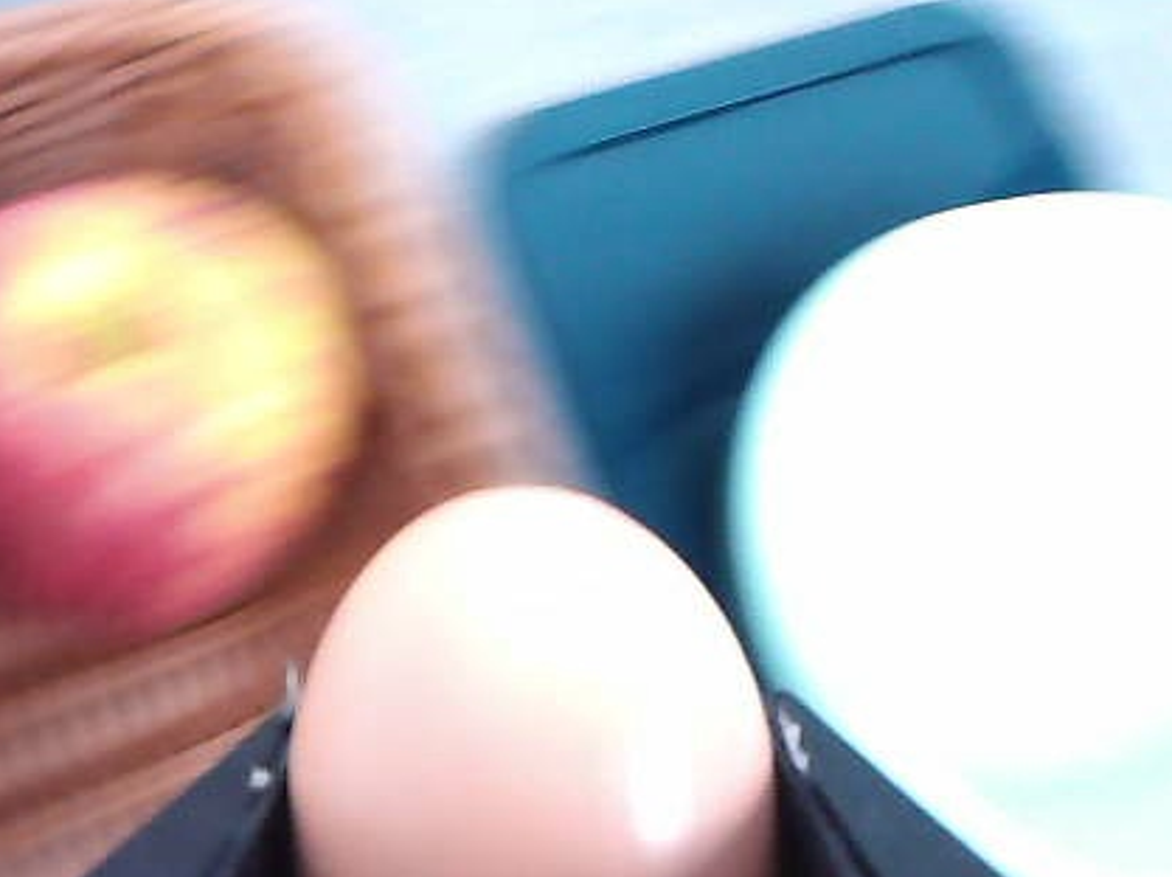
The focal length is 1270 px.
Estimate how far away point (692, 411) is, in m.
0.299
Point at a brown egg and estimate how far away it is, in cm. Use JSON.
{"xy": [532, 780], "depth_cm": 9.8}
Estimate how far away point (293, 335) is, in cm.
21.2
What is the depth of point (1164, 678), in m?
0.286
